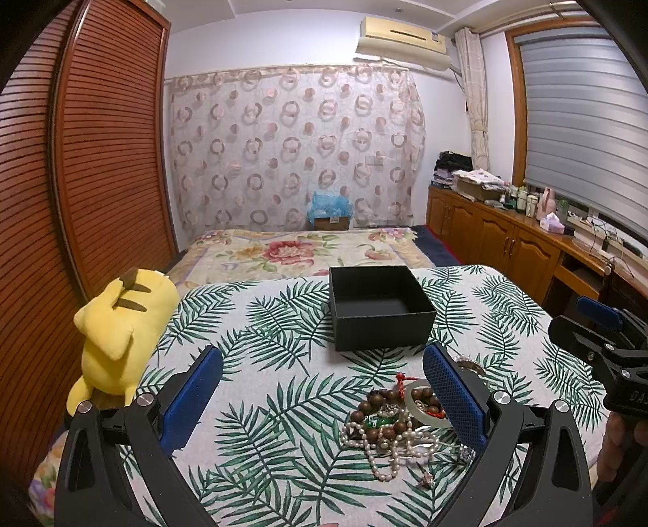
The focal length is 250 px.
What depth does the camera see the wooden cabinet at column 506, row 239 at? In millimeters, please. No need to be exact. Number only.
1274
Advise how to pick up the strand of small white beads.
Grip it gently and lift it slowly so the strand doesn't snag on the other jewelry or snap.
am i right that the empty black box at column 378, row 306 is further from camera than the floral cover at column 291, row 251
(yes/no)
No
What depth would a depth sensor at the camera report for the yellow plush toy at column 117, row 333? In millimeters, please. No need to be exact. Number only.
387
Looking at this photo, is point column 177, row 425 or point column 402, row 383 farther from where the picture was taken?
point column 402, row 383
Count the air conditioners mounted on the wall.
There is one air conditioner on the wall.
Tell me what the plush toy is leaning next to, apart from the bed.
The brown slatted wardrobe doors
